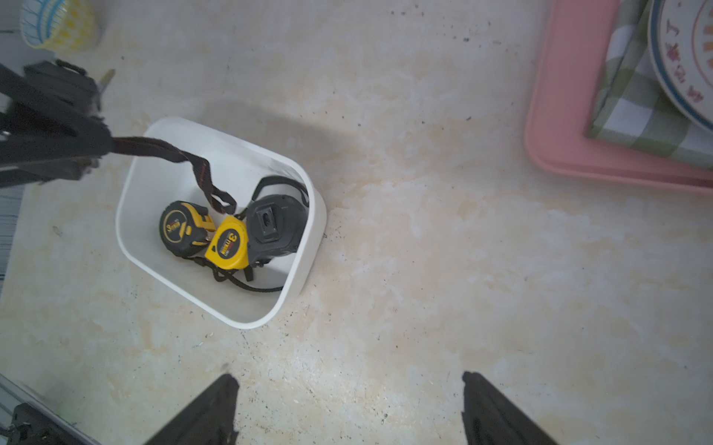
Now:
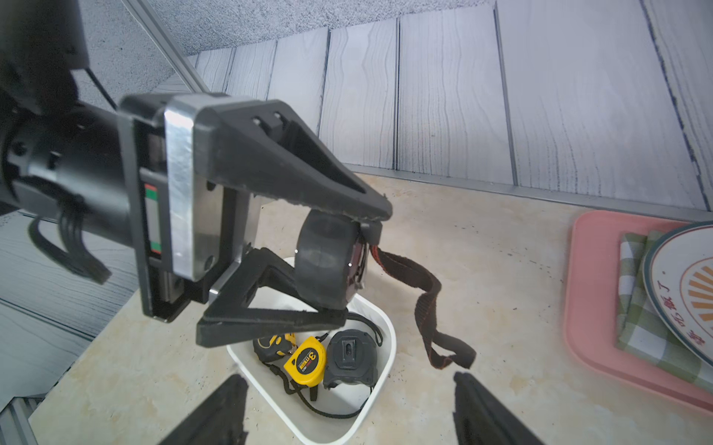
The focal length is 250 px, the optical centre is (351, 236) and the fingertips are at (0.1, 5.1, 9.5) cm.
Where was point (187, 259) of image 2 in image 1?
out of view
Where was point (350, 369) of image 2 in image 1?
[272, 241]
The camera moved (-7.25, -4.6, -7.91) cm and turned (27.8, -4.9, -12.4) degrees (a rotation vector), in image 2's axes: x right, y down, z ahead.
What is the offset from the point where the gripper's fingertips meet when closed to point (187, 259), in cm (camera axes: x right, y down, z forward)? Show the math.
Same point in image 1: out of view, so can't triangulate
Depth by eye ≈ 10.7 cm
Right of the camera = (x - centre x) × depth / focal length = (187 - 351) × 10.7 / 250 = -7.0 cm
Down from the camera = (y - centre y) × depth / focal length = (259 - 236) × 10.7 / 250 = 1.0 cm
Offset = (right, down, depth) - fingertips = (-7.0, 1.0, 10.7) - (0.1, 5.1, 9.5) = (-7.1, -4.1, 1.2) cm
Between the fingers? no
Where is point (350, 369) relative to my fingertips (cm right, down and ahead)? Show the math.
Same point in image 1: (272, 241)
Lens distortion: small
Corrected for the turn = (272, 241) rotated by (-27.8, 4.9, 12.4) degrees = (274, 353)
Parallax in x = 274 - 350 = -76 px
Pixels from centre = 274 - 351 = -77 px
Depth = (focal length × move right - pixels from centre × move ahead) / parallax = (250 × (-7.25) - (-77) × (-7.91)) / (-76) = (-1812.5 - 609.07) / (-76) = -2421.57 / (-76) = 31.9 cm
Right of the camera ≈ -0.2 cm
Down from the camera ≈ 15.8 cm
Offset = (right, down, depth) - fingertips = (-0.2, 15.8, 31.9) - (0.1, 5.1, 9.5) = (-0.3, 10.7, 22.4) cm
Between the fingers? no
